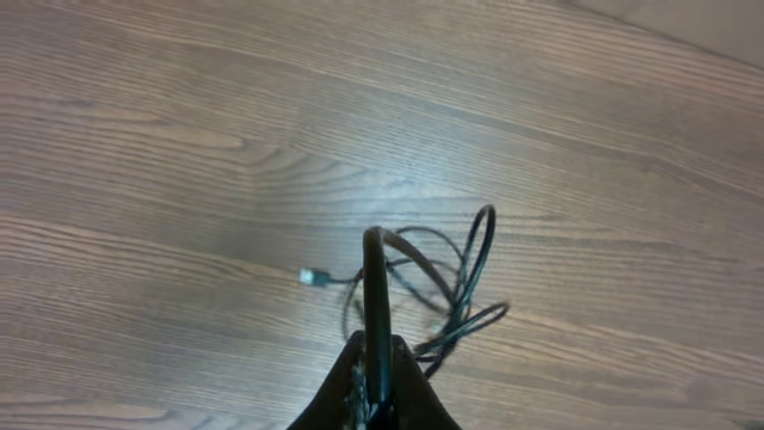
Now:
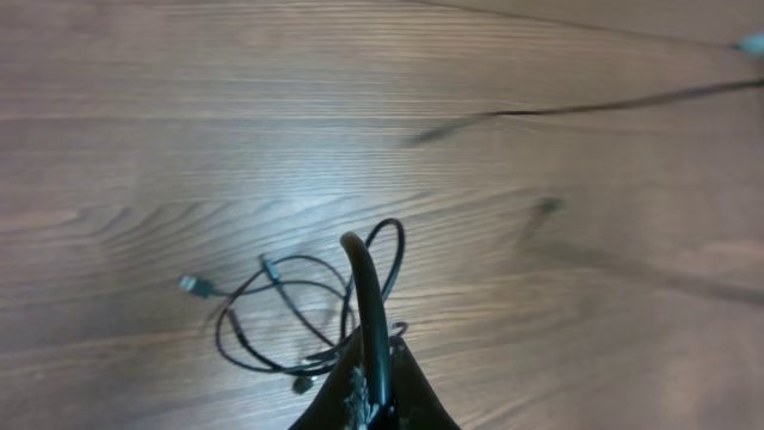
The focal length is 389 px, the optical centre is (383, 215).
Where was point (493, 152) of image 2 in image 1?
[642, 195]
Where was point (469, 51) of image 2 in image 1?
[649, 81]
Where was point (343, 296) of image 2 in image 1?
[443, 292]
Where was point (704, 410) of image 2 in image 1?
out of view
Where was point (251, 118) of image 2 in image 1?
[409, 96]
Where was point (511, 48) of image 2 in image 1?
[699, 88]
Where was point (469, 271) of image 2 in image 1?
[576, 311]
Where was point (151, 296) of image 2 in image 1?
[276, 234]
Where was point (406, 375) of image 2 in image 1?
on the gripper
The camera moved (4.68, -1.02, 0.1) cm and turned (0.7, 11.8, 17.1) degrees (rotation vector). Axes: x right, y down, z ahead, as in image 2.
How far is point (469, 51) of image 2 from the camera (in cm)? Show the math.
Same point in image 1: (649, 81)
Lens distortion: small
Without the rotation = (649, 81) rotated by (-0.7, -11.8, -17.1) degrees = (502, 45)
Parallax in x = 502 − 469 = 33 px
Pixels from centre = 502 − 383 = 119 px
Depth = (focal length × move right − pixels from centre × move ahead) ÷ parallax = (389 × 4.68 − 119 × 0.1) ÷ 33 = (1820.52 − 11.9) ÷ 33 = 1808.62 ÷ 33 = 54.8 cm
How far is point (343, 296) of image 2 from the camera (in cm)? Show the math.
Same point in image 1: (443, 292)
Lens distortion: small
Without the rotation = (443, 292) rotated by (-0.7, -11.8, -17.1) degrees = (384, 287)
Parallax in x = 384 − 343 = 41 px
Pixels from centre = 384 − 383 = 1 px
Depth = (focal length × move right − pixels from centre × move ahead) ÷ parallax = (389 × 4.68 − 1 × 0.1) ÷ 41 = (1820.52 − 0.1) ÷ 41 = 1820.42 ÷ 41 = 44.4 cm
